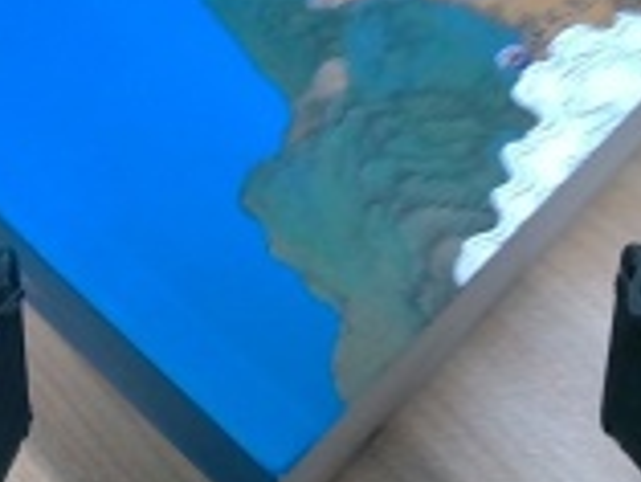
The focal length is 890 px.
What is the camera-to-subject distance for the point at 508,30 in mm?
127

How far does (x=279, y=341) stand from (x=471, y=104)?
4.2 centimetres

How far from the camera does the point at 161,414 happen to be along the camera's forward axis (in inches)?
4.63

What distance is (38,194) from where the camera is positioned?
0.369ft

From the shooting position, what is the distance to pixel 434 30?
4.97 inches

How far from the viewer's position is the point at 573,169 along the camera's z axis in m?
0.12

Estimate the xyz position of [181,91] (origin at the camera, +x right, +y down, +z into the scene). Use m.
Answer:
(-0.019, -0.020, 0.120)

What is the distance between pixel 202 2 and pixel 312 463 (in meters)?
0.07

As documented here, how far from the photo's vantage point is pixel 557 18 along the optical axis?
5.05 inches

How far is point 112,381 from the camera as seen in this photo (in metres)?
0.13

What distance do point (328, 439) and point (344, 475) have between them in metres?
0.03

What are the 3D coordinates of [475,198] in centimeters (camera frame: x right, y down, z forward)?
(1.9, -0.5, 11.2)

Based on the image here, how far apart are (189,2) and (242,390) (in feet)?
0.20

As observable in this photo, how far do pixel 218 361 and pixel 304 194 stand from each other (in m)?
0.02

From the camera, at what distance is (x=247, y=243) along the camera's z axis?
10.9 cm

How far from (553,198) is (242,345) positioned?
45 mm

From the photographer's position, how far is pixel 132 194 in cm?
11.2

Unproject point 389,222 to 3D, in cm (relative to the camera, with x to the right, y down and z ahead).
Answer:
(0.8, -0.2, 11.0)
